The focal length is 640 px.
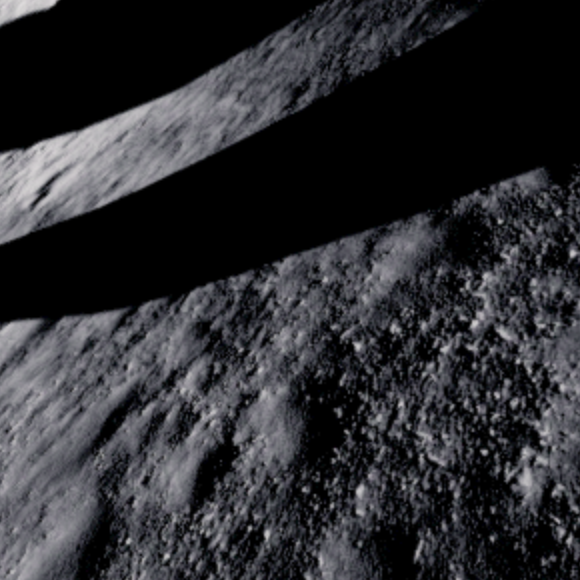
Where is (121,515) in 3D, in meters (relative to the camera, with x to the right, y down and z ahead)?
(-1.42, 1.91, 5.39)

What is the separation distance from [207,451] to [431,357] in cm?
209

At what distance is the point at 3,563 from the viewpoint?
18.8 ft

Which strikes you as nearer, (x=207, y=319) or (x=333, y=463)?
(x=333, y=463)

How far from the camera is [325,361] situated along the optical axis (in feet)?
18.2

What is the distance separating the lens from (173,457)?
5.66 metres

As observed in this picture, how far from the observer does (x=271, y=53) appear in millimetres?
15682

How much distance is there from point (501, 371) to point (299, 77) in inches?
403

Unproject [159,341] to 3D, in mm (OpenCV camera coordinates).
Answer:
(-1565, 624, 7691)

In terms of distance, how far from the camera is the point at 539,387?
3957mm

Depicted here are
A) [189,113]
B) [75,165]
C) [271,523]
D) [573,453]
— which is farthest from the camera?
[75,165]

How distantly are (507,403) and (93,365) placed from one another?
566 centimetres

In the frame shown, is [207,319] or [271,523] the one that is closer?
[271,523]

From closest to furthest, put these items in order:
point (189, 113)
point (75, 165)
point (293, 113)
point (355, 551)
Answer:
point (355, 551) < point (293, 113) < point (189, 113) < point (75, 165)

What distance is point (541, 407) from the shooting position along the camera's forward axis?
3829 mm

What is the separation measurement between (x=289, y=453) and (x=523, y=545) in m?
2.06

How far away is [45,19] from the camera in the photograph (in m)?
29.8

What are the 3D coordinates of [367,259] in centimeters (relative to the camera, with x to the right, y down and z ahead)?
(78, -30, 645)

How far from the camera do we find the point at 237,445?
17.5 ft

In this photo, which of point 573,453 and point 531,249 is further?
point 531,249

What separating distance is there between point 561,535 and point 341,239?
14.5 feet

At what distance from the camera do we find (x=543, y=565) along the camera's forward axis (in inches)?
121

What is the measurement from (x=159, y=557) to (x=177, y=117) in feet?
42.9
